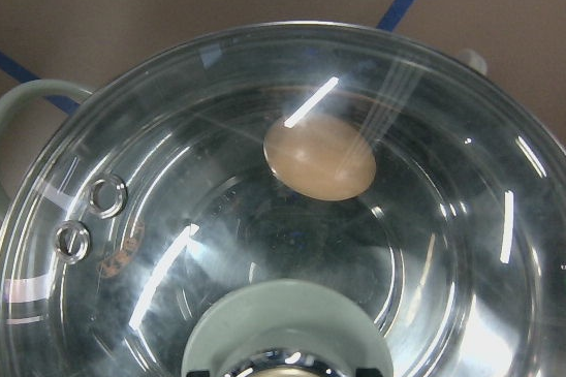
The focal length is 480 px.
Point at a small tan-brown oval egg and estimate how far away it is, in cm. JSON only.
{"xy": [320, 157], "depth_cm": 21.2}
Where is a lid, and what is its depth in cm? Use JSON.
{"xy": [168, 198], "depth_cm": 20.9}
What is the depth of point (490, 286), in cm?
20.6
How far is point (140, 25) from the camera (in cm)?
30.5
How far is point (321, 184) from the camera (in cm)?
22.1
